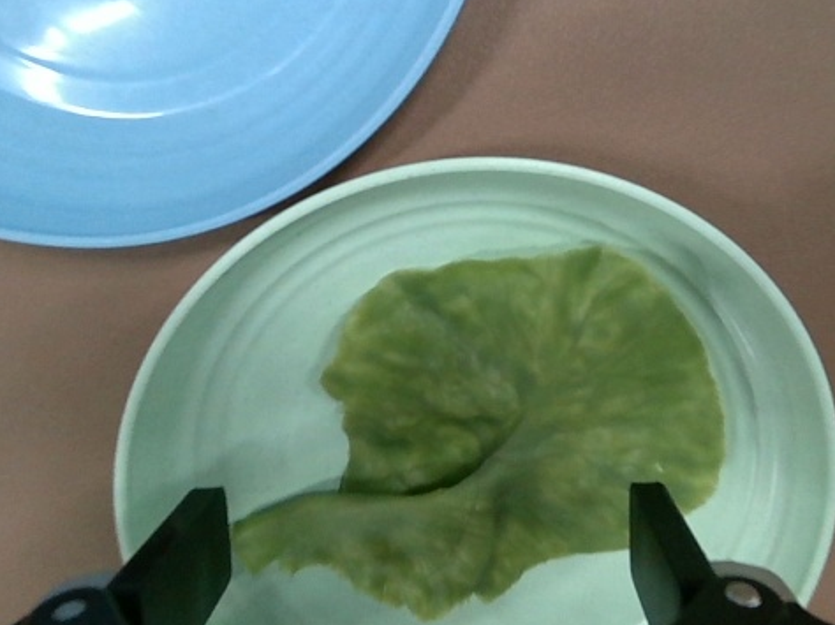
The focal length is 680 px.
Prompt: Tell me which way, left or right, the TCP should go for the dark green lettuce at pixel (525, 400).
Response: right

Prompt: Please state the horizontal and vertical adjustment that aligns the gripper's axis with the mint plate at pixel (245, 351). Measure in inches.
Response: left by 2 in, then up by 1 in

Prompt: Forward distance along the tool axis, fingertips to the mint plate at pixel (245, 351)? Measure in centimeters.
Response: ~3 cm

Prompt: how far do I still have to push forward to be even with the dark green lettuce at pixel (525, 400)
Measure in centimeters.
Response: ~3 cm

